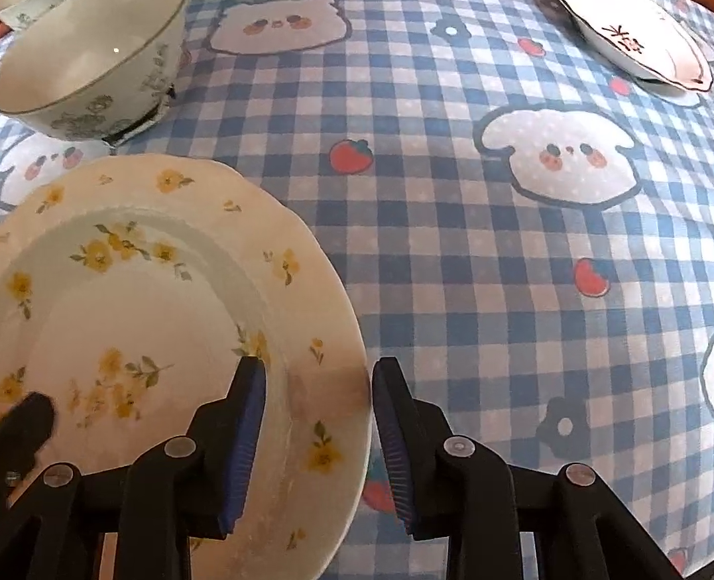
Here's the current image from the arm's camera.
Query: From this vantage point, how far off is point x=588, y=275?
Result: About 0.191 metres from the camera.
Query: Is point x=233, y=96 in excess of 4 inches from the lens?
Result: Yes.
